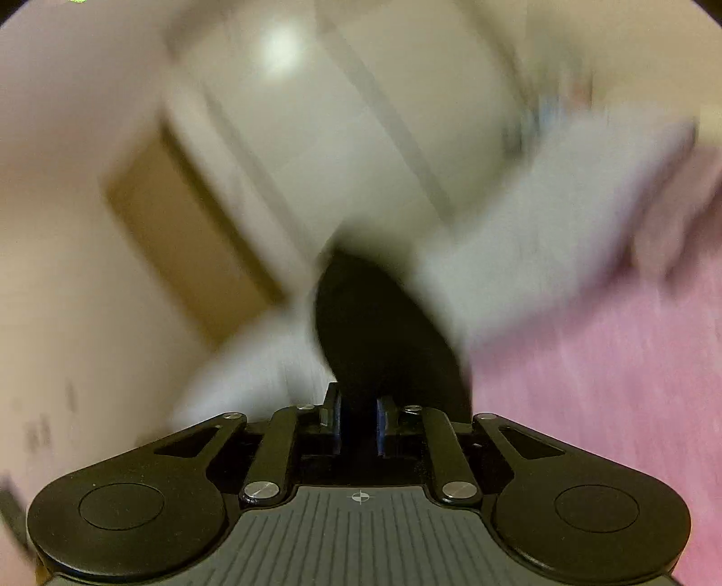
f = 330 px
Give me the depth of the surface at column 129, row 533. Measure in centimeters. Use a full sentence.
In this image, the depth of the surface at column 129, row 533 is roughly 3.7 cm.
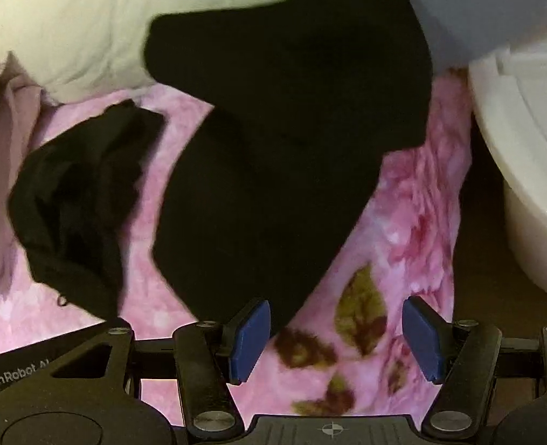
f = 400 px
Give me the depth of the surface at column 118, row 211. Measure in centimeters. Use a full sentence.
In this image, the depth of the surface at column 118, row 211 is roughly 50.0 cm.
